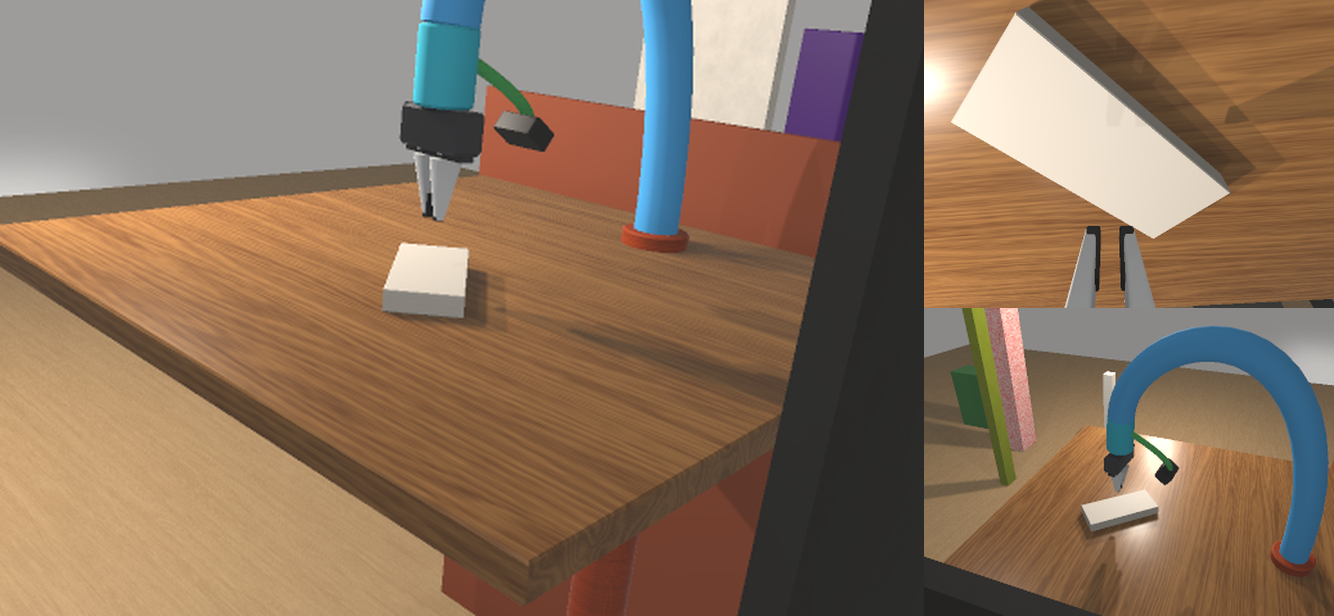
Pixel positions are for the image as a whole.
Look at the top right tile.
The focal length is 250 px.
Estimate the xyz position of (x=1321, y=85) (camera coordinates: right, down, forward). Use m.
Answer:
(0.123, -0.045, 0.168)

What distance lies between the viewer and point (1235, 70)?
157 millimetres

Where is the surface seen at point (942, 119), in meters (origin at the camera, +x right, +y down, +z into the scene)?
(-0.131, -0.024, 0.161)

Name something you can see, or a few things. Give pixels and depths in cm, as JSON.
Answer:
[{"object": "box", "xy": [1085, 130], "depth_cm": 14.9}]

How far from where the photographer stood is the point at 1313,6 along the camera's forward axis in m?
0.138

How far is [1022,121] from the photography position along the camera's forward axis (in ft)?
0.465

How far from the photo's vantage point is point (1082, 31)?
13.5 centimetres

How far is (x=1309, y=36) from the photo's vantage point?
14.8 centimetres

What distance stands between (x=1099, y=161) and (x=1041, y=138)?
4.1 cm

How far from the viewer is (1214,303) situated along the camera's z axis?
365 millimetres

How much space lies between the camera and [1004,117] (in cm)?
13.9

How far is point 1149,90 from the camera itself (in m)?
0.160
